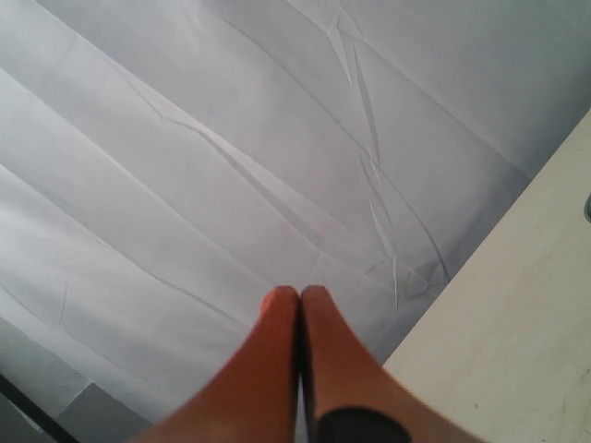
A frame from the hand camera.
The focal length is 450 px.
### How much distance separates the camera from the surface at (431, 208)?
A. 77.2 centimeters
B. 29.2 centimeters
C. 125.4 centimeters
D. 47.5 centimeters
A

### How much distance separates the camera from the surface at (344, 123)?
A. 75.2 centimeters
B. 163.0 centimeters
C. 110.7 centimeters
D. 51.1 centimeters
A

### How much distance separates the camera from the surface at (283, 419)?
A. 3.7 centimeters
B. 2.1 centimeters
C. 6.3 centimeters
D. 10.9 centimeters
C

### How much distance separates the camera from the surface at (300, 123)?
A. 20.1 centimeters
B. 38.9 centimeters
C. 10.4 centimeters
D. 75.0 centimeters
D

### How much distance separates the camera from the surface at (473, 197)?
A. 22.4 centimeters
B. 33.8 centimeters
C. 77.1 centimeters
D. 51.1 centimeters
C

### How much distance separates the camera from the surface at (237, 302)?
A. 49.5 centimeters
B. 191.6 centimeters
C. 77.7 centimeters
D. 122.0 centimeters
C

